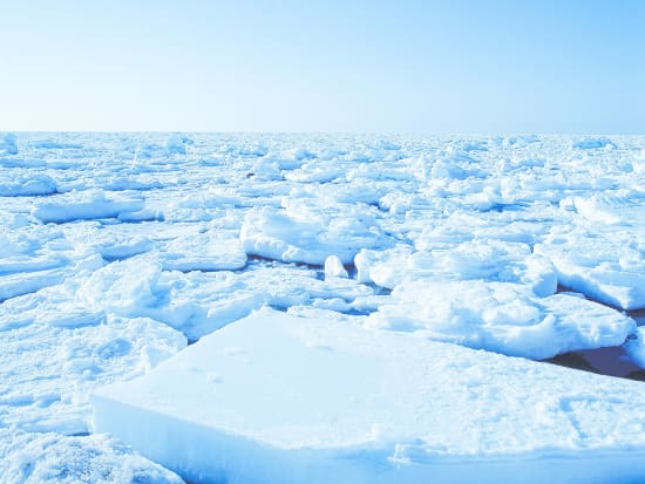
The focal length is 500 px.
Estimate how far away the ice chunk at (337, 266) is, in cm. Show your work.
Edge pixels: (323, 271), (347, 271)
True size ≈ 24.6 cm
Apparent size = 347 - 323 = 24 px
Depth = focal length · true size / apparent size = 500 · 24.6 / 24 = 512.5 cm
